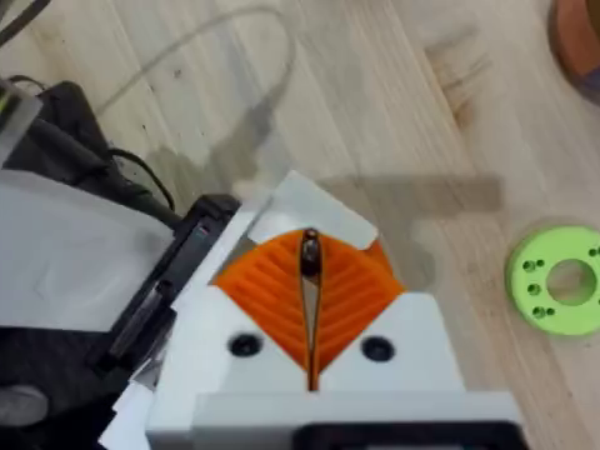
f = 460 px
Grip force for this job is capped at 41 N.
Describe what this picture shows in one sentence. A white gripper with ridged orange fingers is seen from above a wooden surface, with a bright green ring-shaped part on the right and dark equipment on the left.
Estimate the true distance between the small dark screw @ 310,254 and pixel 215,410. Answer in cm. 7.4
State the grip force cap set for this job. 41 N
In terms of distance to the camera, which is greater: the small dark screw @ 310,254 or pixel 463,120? pixel 463,120
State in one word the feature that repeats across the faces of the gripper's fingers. Ridges
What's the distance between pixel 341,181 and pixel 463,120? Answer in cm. 11.0
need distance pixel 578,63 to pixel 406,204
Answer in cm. 15.8
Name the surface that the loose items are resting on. A light wooden tabletop
